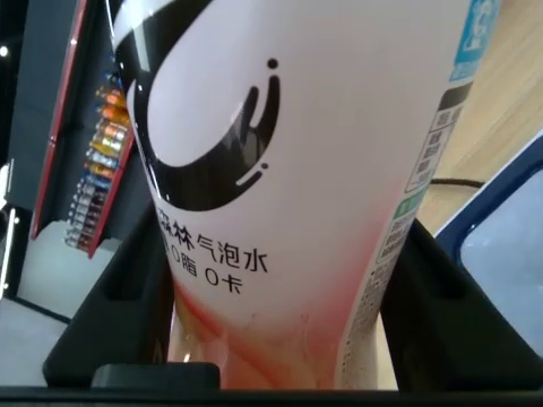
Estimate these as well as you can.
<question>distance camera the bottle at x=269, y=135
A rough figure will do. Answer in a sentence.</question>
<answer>The range from the camera to the bottle at x=269, y=135 is 2 in.</answer>
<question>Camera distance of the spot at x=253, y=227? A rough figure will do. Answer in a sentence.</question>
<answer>The distance between the lens and the spot at x=253, y=227 is 3 in.</answer>
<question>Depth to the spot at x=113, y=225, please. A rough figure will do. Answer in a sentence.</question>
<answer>The spot at x=113, y=225 lies at roughly 91 in from the camera.</answer>
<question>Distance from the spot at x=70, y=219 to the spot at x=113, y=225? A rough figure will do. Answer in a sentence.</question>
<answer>The 3D distance between the spot at x=113, y=225 and the spot at x=70, y=219 comes to 11 in.</answer>
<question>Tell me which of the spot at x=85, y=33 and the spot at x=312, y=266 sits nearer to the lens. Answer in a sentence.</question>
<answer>Checking the spot at x=85, y=33 against the spot at x=312, y=266, the one with less depth is the spot at x=312, y=266.</answer>
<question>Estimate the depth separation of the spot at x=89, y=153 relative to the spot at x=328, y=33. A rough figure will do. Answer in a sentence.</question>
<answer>The range offset of the spot at x=89, y=153 beyond the spot at x=328, y=33 is 78 in.</answer>
